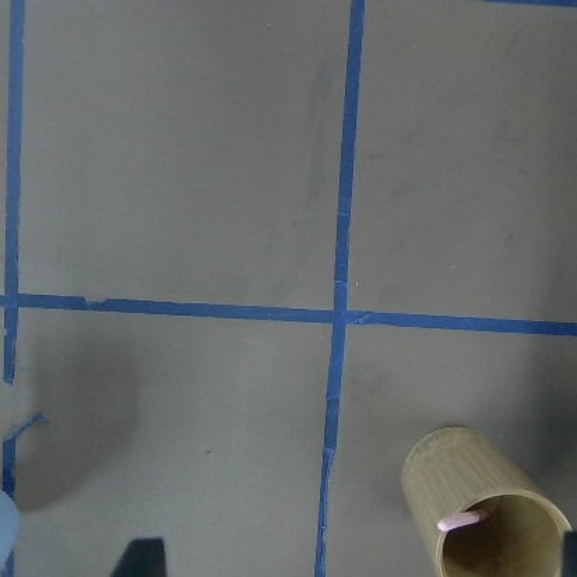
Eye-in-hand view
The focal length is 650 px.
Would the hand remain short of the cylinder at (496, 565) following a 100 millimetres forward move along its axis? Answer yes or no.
yes
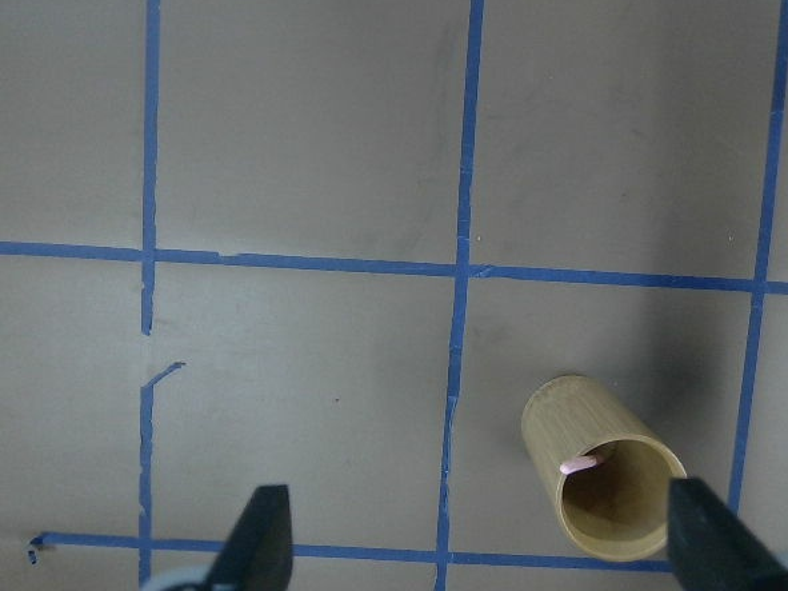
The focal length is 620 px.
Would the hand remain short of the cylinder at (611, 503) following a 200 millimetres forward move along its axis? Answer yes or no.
yes
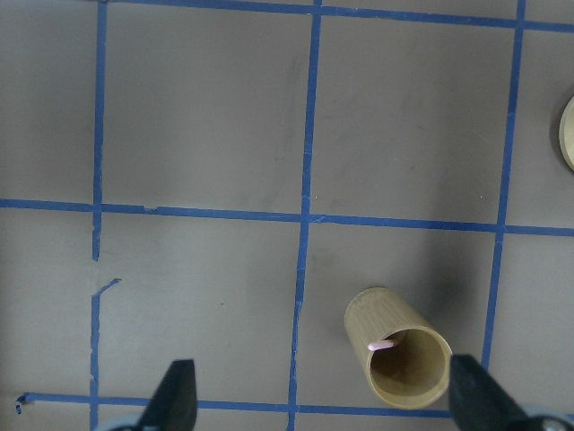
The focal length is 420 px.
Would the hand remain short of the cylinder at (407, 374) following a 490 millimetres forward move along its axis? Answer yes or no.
no
